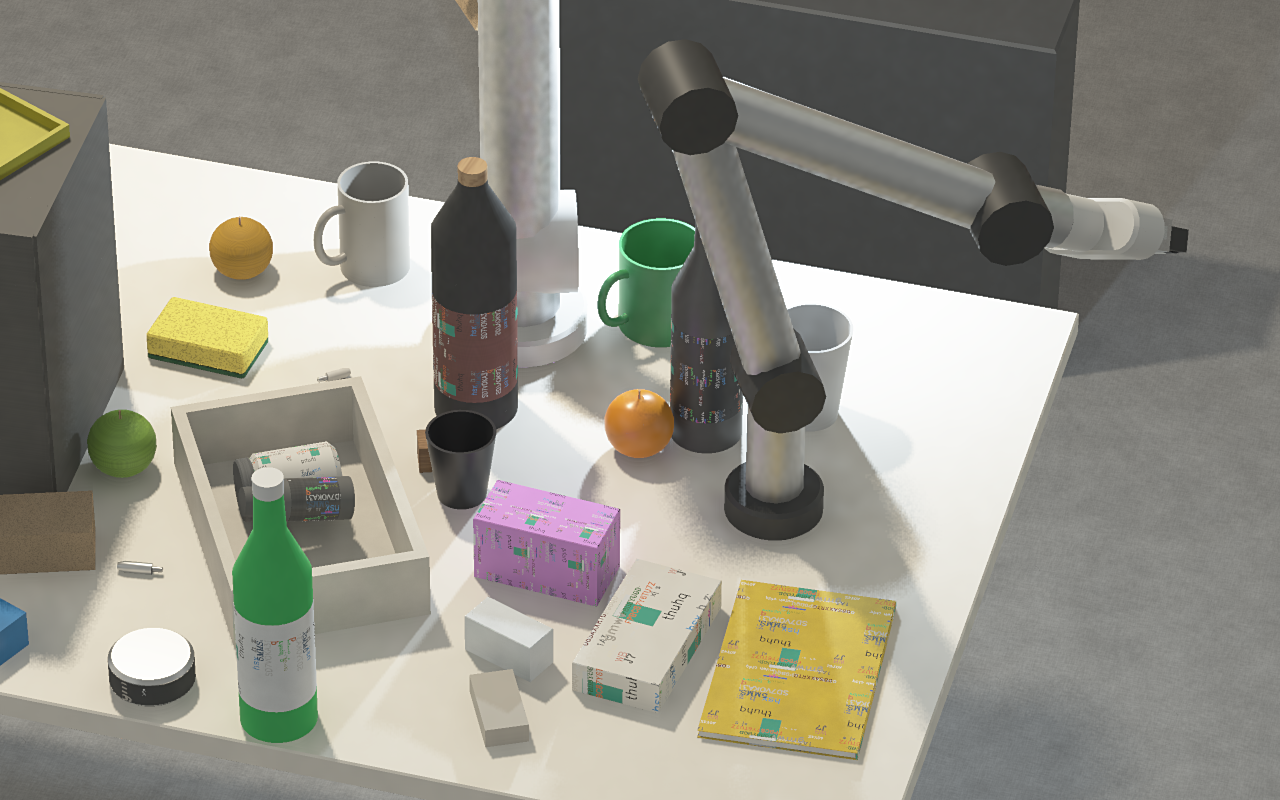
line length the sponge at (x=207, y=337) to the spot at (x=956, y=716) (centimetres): 125
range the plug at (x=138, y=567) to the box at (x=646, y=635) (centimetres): 53
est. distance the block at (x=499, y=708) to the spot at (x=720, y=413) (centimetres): 48
